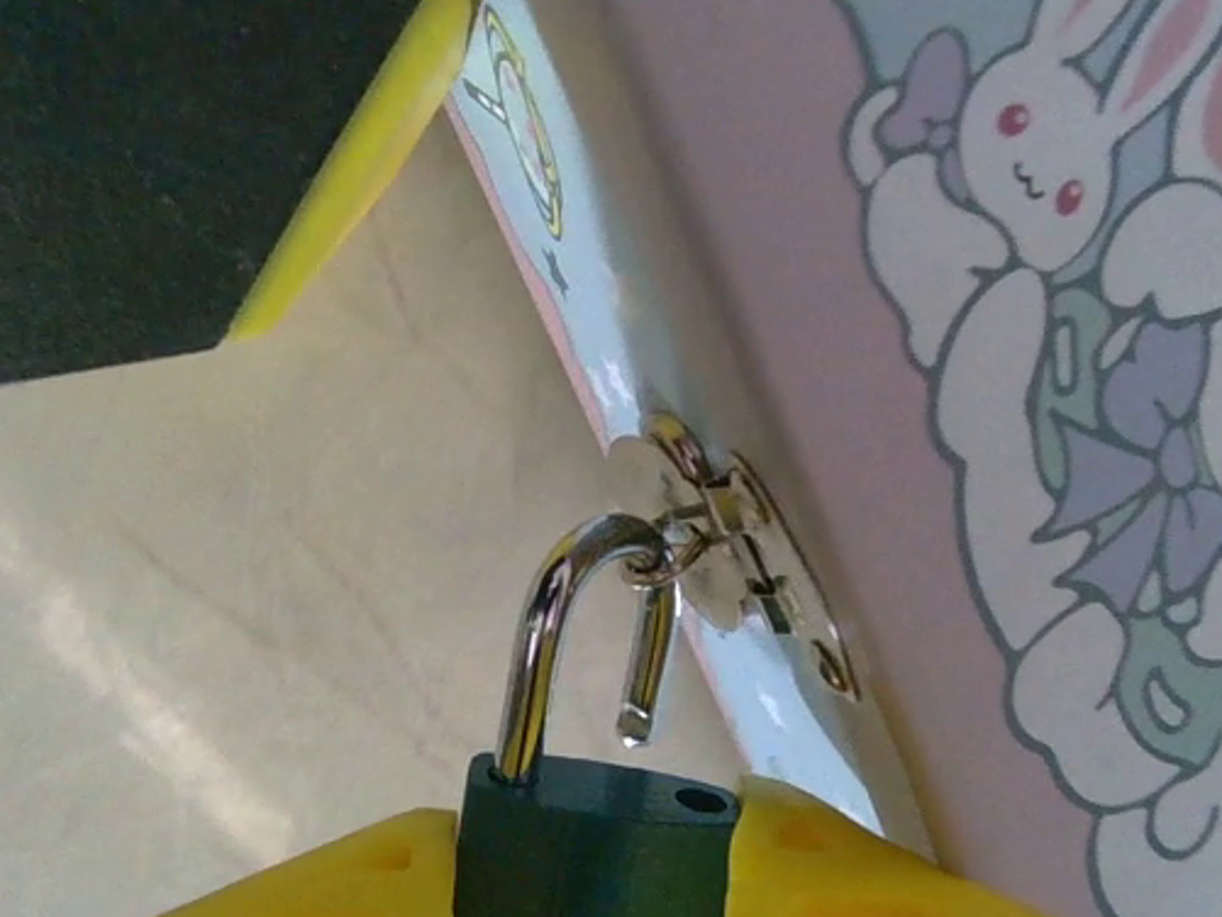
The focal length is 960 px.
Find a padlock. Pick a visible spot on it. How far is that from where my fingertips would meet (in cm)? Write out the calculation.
Where the fingertips would meet: at (579, 855), depth ≈ 9.3 cm
Padlock: at (589, 862), depth ≈ 8.0 cm
Ahead = object depth - fingertip depth = 8.0 - 9.3 = -1.3 cm
Right of the fingertips ≈ 0.1 cm
Down from the fingertips ≈ -0.4 cm
Straight-line distance = √(ahead² + right² + down²) = √((-1.3)² + 0.1² + (-0.4)²) = 1.4 cm
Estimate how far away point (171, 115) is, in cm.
6.3
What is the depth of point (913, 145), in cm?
7.0
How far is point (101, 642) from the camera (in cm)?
13.9
